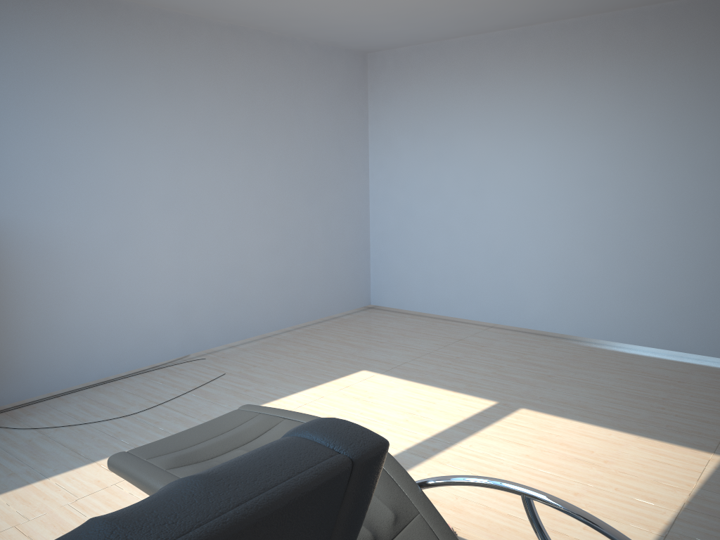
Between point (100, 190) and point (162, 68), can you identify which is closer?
point (100, 190)

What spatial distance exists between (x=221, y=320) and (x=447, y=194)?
269cm

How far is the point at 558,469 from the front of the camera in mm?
3377

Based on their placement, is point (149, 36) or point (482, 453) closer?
point (482, 453)

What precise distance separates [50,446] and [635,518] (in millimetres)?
3272

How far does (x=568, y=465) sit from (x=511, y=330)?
2.96 meters

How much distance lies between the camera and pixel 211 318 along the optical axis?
18.6 ft

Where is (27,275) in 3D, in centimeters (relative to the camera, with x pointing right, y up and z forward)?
(-234, -4, 439)

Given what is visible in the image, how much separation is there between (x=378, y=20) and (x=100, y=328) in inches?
138

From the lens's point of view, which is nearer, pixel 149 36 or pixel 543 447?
pixel 543 447

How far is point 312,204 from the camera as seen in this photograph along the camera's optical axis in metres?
6.56

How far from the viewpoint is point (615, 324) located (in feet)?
18.6

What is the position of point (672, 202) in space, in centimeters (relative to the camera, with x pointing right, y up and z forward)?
(263, 57, 524)

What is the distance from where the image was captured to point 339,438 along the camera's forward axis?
85 cm

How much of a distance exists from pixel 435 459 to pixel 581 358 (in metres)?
2.39

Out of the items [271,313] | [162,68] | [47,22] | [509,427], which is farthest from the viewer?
[271,313]

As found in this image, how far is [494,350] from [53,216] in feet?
12.4

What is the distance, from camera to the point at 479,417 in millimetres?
4111

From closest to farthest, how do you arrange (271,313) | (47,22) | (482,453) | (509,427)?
1. (482,453)
2. (509,427)
3. (47,22)
4. (271,313)

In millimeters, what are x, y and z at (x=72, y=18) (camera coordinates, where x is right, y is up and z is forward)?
(-2068, 1806, 4479)

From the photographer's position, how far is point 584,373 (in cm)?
495

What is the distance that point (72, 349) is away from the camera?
469 cm

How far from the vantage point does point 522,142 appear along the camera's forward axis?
601cm
